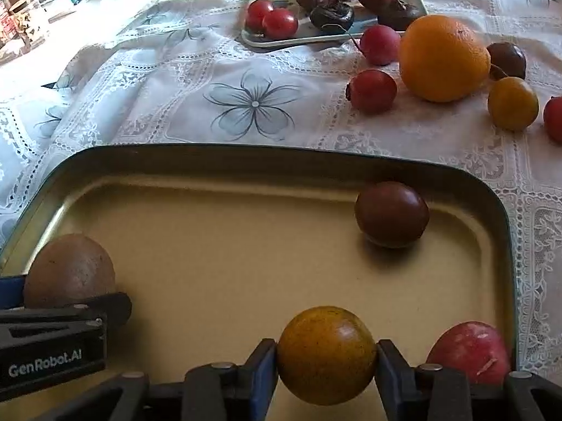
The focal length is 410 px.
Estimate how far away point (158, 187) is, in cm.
26.9
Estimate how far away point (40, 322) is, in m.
0.123
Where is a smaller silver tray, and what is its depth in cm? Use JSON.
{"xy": [265, 39], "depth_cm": 35.4}
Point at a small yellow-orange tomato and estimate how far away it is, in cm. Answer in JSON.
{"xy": [326, 353], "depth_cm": 12.0}
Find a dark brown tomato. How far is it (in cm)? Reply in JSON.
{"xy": [391, 214], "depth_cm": 21.2}
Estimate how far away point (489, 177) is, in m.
0.243
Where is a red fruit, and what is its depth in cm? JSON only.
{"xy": [471, 353], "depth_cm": 16.2}
